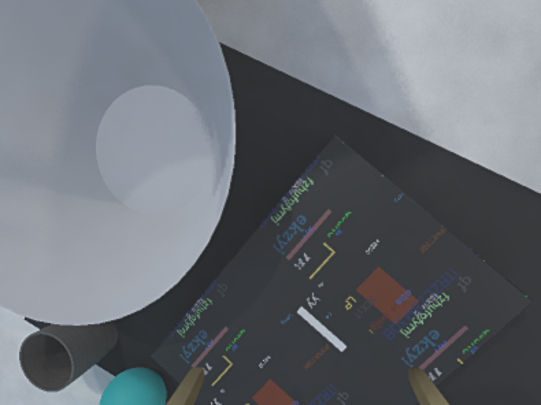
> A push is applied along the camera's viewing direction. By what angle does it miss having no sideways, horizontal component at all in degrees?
14
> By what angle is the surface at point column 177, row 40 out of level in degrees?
61
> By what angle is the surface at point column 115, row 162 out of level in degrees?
0
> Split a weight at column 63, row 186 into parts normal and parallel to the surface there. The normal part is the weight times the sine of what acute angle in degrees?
30
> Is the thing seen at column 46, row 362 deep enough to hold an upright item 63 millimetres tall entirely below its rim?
No.
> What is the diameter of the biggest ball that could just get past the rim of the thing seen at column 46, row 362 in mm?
39
